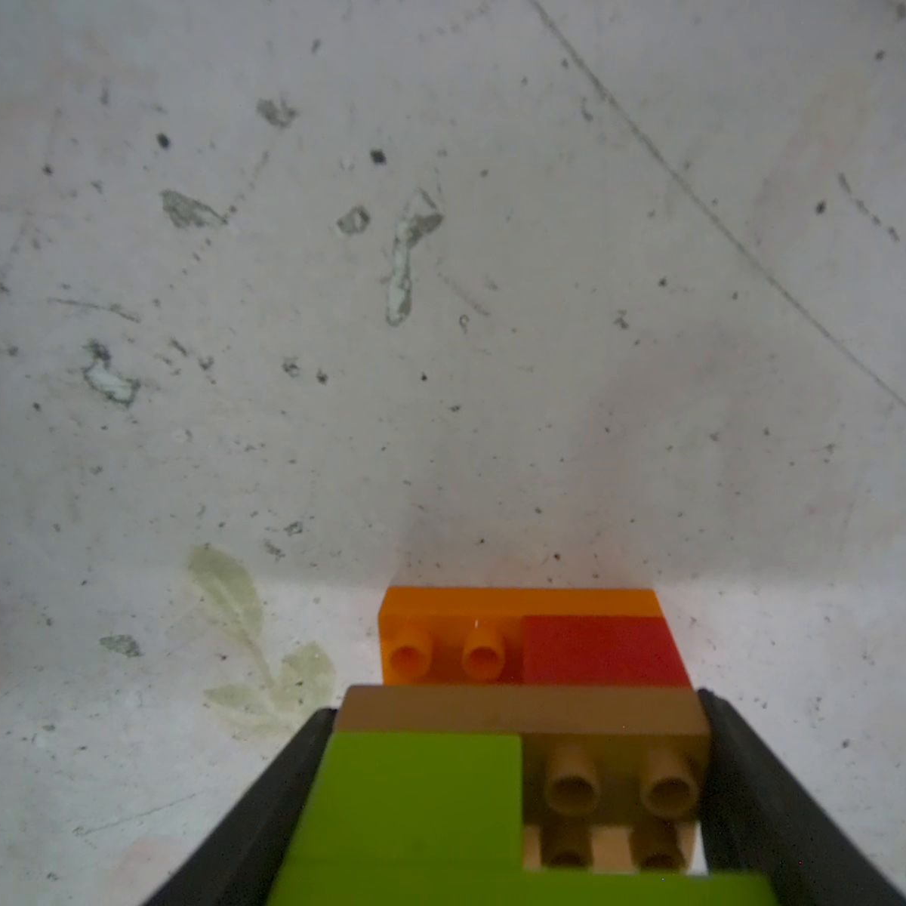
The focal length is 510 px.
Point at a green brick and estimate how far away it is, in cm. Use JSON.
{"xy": [411, 797], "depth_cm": 7.4}
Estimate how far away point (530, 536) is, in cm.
11.6
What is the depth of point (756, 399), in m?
0.106
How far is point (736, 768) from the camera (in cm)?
7.7
